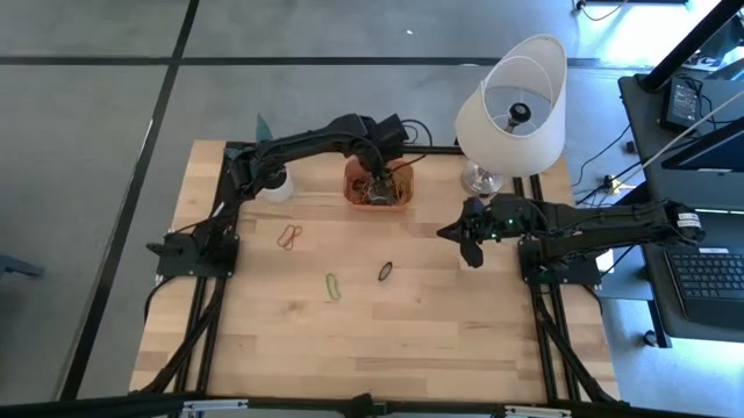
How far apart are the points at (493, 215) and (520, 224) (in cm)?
7.7
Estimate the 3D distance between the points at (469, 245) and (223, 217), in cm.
55.2
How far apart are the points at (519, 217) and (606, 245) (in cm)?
25.7
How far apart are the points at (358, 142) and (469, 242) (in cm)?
32.0
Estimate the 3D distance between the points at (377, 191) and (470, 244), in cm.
25.8
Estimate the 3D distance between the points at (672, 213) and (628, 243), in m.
0.103
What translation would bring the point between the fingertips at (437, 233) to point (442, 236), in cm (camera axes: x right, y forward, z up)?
1.0, -0.9, -0.5
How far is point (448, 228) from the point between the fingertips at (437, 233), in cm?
3.2
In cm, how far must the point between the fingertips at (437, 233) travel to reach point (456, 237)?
4.9
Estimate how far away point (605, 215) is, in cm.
73.9
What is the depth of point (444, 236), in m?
0.896
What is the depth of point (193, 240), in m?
0.969
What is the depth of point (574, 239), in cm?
88.5
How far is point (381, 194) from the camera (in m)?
0.910
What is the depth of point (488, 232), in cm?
82.8
